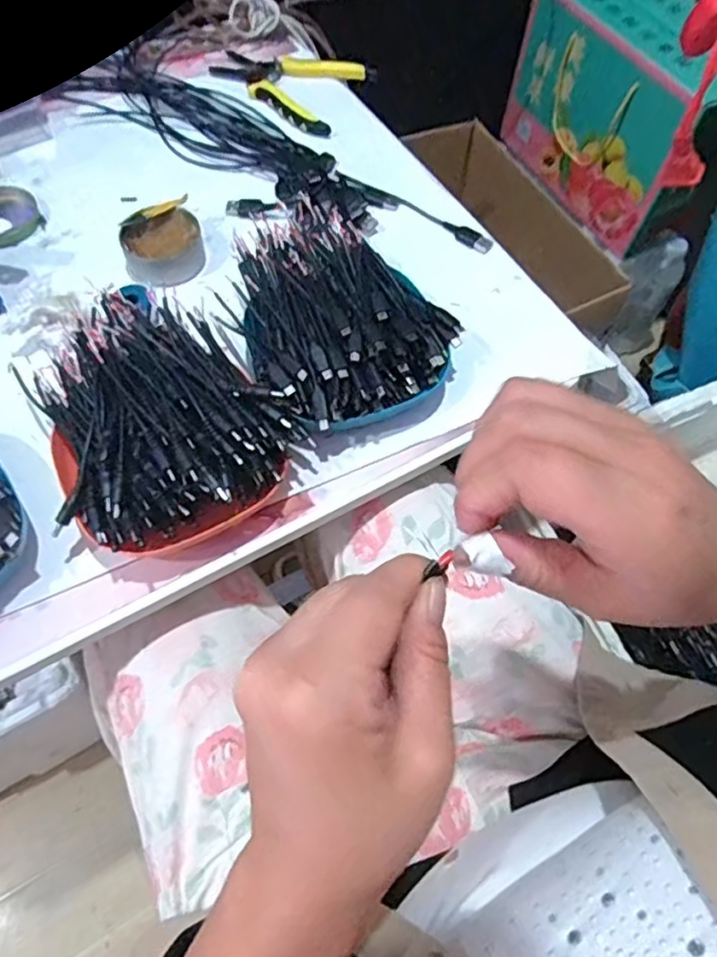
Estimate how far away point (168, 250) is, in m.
0.512
